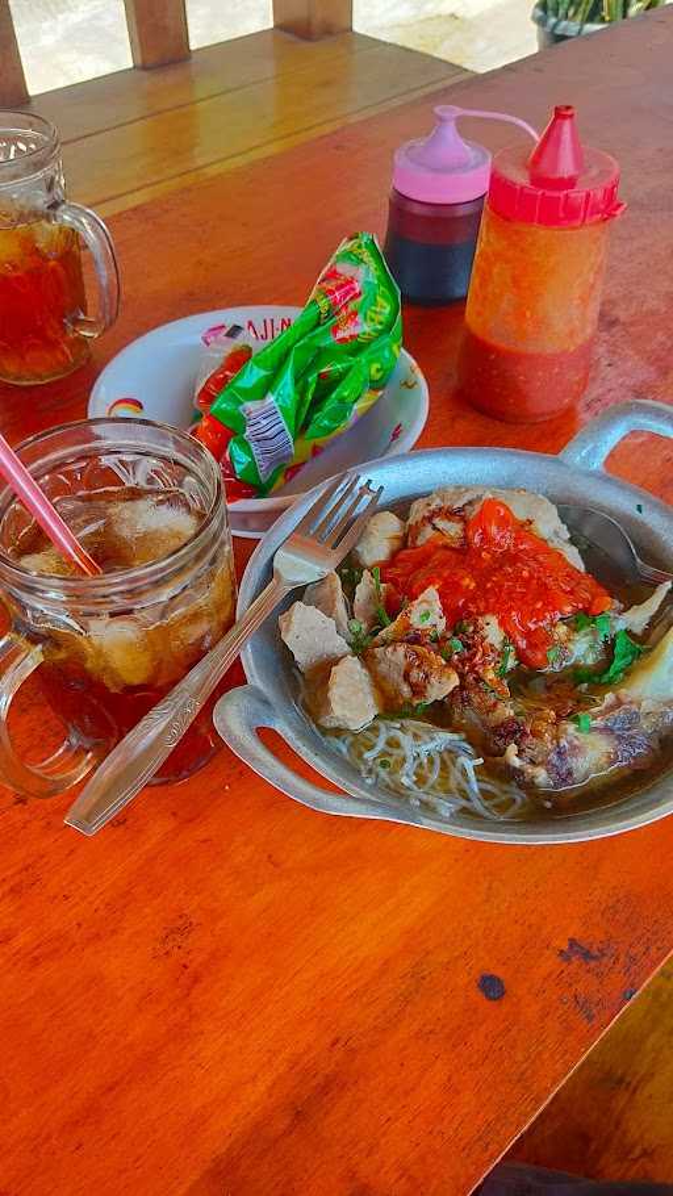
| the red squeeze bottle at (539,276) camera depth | 26.3 in |
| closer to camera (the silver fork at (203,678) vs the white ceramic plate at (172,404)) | the silver fork |
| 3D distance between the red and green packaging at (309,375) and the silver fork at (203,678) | 8.7 in |
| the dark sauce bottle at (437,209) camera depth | 30.3 in |
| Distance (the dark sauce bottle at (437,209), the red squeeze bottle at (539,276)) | 5.2 in |
